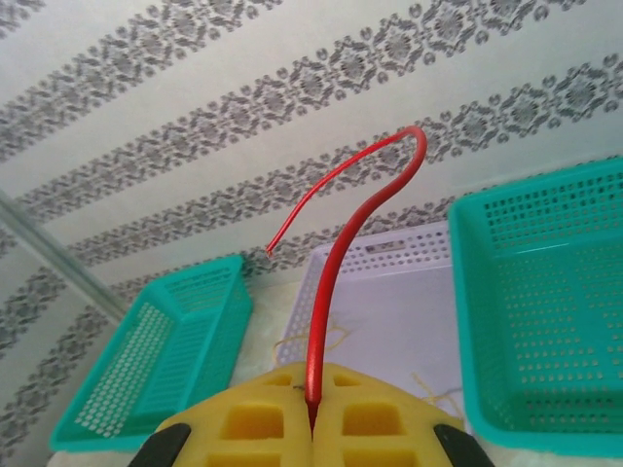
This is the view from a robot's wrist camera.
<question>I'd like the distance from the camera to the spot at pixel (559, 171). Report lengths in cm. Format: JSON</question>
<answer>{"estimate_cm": 50.8}</answer>
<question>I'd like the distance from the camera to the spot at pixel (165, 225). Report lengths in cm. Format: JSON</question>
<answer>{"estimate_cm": 73.9}</answer>
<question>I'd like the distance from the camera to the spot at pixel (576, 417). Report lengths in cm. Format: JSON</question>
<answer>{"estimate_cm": 38.4}</answer>
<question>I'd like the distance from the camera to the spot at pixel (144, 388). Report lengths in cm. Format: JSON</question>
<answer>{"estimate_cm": 71.7}</answer>
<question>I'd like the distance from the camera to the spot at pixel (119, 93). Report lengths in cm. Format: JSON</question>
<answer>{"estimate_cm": 57.3}</answer>
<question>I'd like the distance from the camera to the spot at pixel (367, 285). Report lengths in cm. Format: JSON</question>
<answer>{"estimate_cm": 66.4}</answer>
